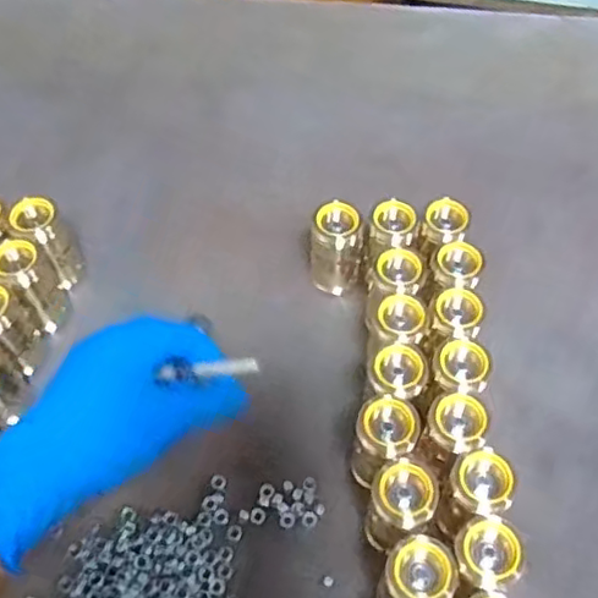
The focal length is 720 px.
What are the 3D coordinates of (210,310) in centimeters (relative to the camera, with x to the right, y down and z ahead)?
(-5.7, 0.7, 47.0)

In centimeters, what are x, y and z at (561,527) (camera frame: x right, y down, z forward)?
(14.4, 12.5, 39.3)

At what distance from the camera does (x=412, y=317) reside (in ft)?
1.308

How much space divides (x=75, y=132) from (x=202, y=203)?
12.2 cm

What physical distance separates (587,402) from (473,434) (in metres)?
0.108

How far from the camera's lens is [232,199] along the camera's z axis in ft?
1.689

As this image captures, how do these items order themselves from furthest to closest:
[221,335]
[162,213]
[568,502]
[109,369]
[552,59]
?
1. [552,59]
2. [162,213]
3. [221,335]
4. [568,502]
5. [109,369]

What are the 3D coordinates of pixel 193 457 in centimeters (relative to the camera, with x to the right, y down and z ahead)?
(-5.8, 8.9, 40.9)

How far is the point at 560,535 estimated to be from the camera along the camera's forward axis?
0.391m

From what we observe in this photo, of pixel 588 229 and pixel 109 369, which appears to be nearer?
pixel 109 369

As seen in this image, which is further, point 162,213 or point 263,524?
point 162,213

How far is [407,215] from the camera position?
43.5cm

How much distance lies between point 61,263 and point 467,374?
25.9cm

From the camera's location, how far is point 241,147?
53.6cm

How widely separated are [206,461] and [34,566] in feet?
0.325

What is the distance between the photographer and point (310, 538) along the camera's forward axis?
15.25 inches

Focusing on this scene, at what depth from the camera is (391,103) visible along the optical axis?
55.5 cm

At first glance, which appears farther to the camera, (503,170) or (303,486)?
(503,170)

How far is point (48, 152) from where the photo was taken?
539mm

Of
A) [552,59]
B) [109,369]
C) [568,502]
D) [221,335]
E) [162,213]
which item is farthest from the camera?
[552,59]

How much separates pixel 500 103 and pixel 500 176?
0.250ft

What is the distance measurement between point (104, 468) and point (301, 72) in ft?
1.171

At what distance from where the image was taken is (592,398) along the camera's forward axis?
431 mm
